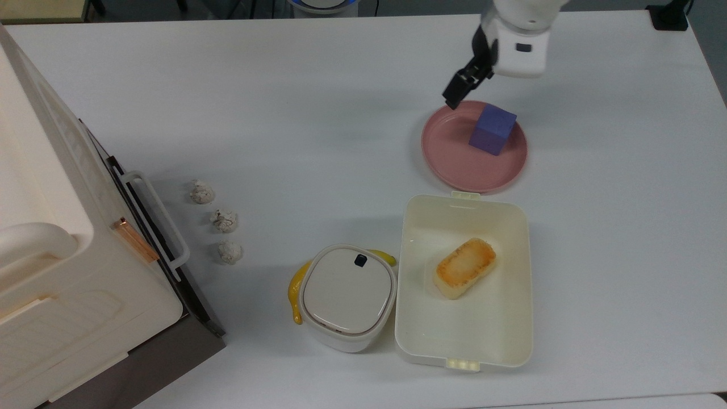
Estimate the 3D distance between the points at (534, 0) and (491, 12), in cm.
7.3
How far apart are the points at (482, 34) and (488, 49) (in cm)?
2.2
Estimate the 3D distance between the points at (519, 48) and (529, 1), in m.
0.062
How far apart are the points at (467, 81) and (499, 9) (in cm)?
12.2
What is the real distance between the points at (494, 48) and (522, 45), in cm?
3.4
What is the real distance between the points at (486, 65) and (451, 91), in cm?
7.3
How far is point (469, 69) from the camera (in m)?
0.746
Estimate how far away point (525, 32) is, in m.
0.642
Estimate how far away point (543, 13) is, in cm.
61.5
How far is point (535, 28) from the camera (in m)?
0.637
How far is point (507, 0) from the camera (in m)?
0.620
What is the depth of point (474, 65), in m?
0.745
